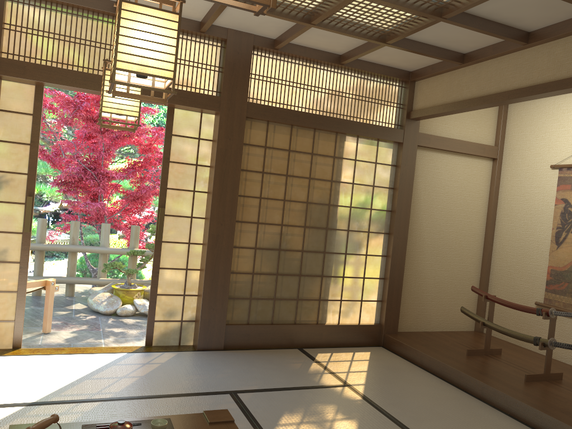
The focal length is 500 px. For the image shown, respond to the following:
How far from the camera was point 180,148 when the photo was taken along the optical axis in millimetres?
4645

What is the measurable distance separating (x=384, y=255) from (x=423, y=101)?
5.58 feet

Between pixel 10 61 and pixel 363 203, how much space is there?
137 inches

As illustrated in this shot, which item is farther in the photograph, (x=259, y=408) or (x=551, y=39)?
(x=551, y=39)

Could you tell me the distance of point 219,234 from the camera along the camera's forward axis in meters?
4.63

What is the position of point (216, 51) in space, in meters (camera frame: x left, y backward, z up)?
(0.65, -4.61, 1.51)

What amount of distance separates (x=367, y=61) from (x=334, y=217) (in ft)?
5.39

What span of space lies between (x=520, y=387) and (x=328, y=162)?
2.68 m

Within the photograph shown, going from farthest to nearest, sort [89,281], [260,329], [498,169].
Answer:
[89,281] > [498,169] > [260,329]

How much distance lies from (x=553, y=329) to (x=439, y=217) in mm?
1780

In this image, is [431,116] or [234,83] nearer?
[234,83]

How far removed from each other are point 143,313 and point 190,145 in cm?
260

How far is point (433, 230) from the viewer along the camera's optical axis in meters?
5.68

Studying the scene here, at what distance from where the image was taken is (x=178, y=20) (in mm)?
1828

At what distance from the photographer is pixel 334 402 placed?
370 centimetres

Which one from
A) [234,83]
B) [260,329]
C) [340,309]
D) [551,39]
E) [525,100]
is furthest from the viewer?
[340,309]

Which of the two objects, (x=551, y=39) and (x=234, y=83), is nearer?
(x=551, y=39)

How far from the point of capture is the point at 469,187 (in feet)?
19.2

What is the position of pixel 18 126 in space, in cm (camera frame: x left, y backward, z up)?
(223, -412, 73)

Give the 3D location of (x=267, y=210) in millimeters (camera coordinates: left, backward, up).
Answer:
(185, -4898, 41)

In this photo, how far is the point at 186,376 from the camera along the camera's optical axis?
3.93m

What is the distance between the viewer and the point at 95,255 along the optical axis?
1024 centimetres

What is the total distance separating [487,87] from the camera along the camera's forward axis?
4397mm
